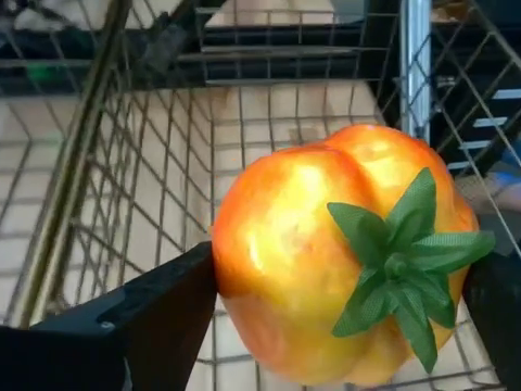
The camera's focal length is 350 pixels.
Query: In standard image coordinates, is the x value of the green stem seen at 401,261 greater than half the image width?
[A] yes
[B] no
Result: [A]
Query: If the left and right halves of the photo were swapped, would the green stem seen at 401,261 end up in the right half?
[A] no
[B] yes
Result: [A]
